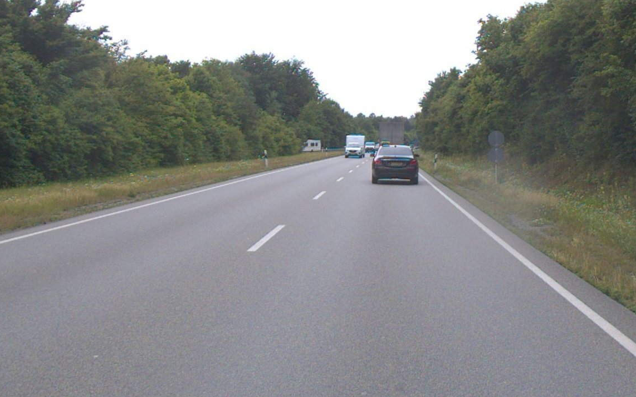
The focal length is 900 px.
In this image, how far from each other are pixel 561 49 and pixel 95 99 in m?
29.1

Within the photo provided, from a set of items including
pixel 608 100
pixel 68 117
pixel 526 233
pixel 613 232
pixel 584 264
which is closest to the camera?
pixel 584 264

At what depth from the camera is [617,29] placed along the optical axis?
21934mm

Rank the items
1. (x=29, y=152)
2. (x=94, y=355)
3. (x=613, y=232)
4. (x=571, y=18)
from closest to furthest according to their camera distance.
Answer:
(x=94, y=355) < (x=613, y=232) < (x=571, y=18) < (x=29, y=152)

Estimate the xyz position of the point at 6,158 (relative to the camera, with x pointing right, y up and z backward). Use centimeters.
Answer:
(-1267, 158, -3800)

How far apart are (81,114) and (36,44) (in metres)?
10.6

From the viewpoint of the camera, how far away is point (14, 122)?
36.2m

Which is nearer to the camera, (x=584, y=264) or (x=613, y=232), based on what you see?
(x=584, y=264)

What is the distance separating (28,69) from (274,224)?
34.3 meters

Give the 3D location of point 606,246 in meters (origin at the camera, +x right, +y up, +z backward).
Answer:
(4.39, -0.70, -13.46)

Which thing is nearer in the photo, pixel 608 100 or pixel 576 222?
pixel 576 222

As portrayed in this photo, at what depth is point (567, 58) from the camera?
106 ft

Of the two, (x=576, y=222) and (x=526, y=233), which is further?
(x=576, y=222)

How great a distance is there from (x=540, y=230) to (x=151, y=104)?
2321 inches

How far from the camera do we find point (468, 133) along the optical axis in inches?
2912

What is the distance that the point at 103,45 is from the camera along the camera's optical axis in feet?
186

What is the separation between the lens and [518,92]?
43.7m

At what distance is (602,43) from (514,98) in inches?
822

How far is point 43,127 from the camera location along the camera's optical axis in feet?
134

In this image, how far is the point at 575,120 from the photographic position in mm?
35076

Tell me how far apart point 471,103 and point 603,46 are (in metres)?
43.4

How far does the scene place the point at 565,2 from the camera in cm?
3131

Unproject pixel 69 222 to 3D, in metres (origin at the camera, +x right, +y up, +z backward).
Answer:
(-4.63, -0.42, -17.37)
